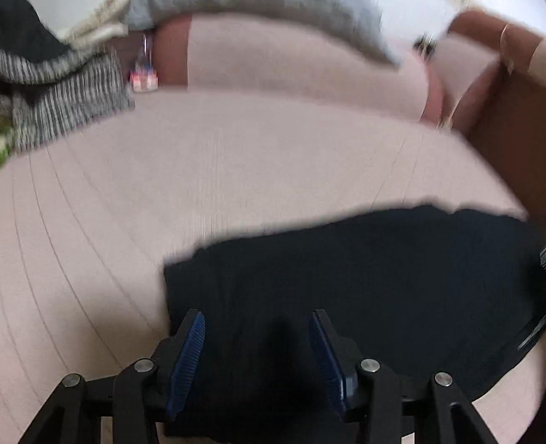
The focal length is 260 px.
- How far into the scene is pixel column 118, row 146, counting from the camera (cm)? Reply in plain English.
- The z-distance from the camera to pixel column 118, row 146 is 28.9 centimetres.
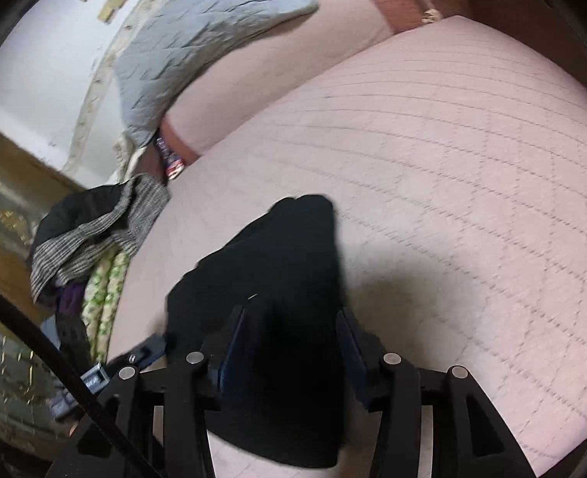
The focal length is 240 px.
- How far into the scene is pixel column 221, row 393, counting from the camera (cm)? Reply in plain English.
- The z-distance from the camera to pixel column 221, row 393 is 6.3 centimetres.
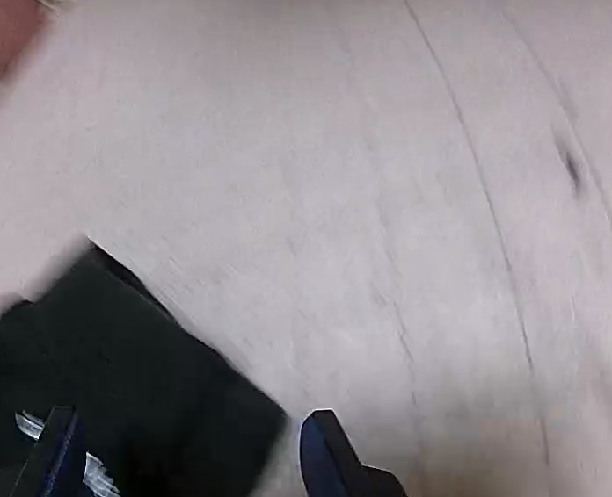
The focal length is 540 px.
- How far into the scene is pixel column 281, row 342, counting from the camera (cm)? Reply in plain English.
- The z-distance from the camera to pixel column 281, row 342 is 19.0 centimetres.
